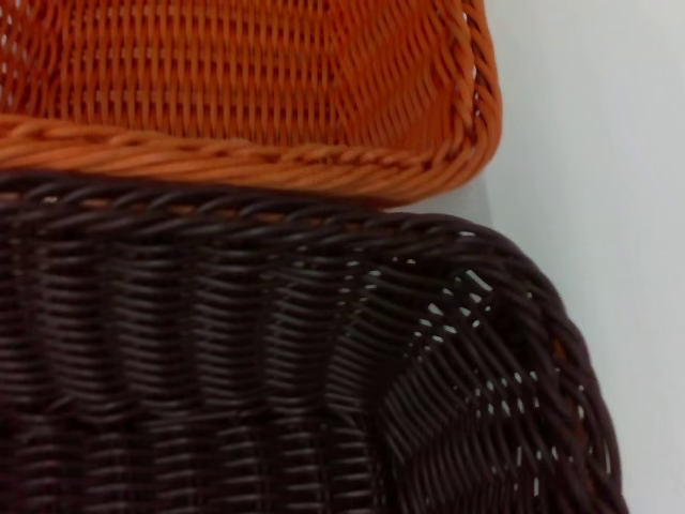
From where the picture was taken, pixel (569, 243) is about 11.6 inches away.
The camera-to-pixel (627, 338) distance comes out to 11.0 inches.
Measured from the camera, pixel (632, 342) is 11.0 inches away.
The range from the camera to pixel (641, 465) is 10.2 inches.
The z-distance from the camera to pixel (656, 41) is 14.0 inches.
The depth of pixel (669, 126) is 13.1 inches.
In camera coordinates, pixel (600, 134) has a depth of 12.7 inches.
